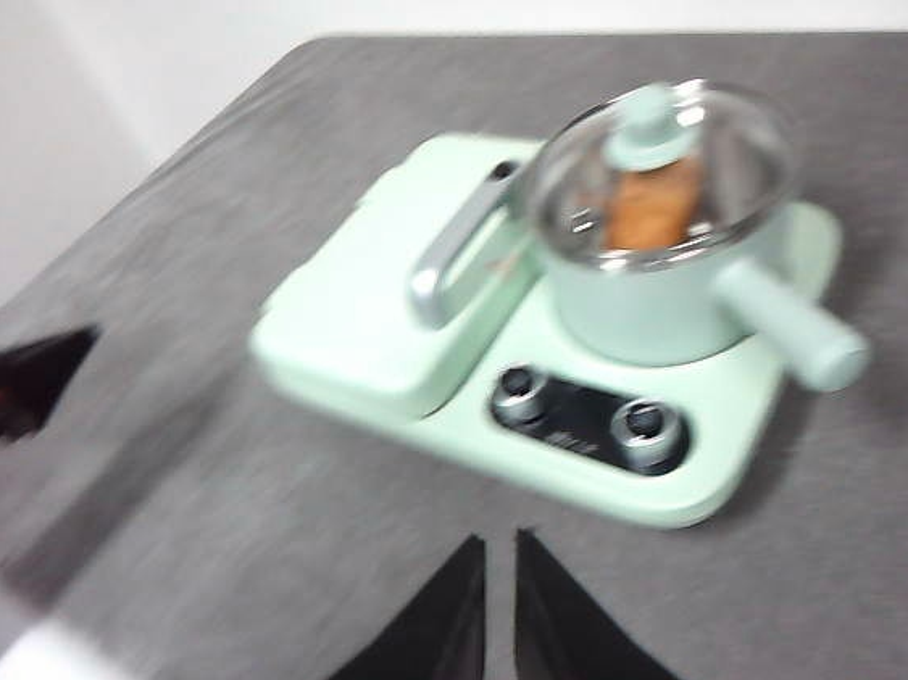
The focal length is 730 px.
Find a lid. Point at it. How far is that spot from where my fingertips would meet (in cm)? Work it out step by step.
Where the fingertips would meet: at (502, 558), depth: about 12.3 cm
Lid: at (665, 173), depth: about 40.7 cm
Forward = object depth - fingertip depth = 40.7 - 12.3 = 28.4 cm
Right of the fingertips: about 9.3 cm
Down from the fingertips: about -14.8 cm
Total distance = sqrt(forward^2 + right^2 + down^2) = sqrt(28.4^2 + 9.3^2 + (-14.8)^2) = 33.3 cm
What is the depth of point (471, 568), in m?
0.109
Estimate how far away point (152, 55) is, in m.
1.233
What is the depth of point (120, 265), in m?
0.805
